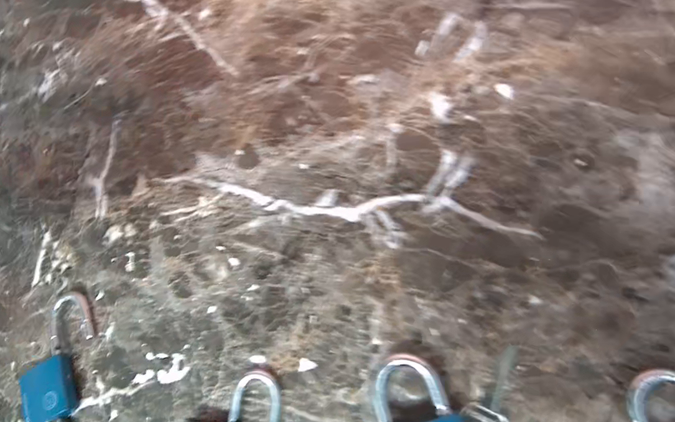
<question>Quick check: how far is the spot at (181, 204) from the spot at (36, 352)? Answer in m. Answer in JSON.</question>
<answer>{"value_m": 0.147}</answer>
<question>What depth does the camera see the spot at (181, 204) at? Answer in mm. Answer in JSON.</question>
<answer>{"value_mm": 264}</answer>
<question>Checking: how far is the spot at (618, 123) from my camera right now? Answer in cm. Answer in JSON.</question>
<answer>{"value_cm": 20.1}</answer>
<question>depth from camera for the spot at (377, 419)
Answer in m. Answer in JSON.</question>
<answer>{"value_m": 0.200}</answer>
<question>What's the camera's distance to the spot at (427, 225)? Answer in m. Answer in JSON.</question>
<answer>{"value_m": 0.215}</answer>
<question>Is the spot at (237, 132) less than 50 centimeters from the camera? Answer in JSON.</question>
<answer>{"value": true}</answer>
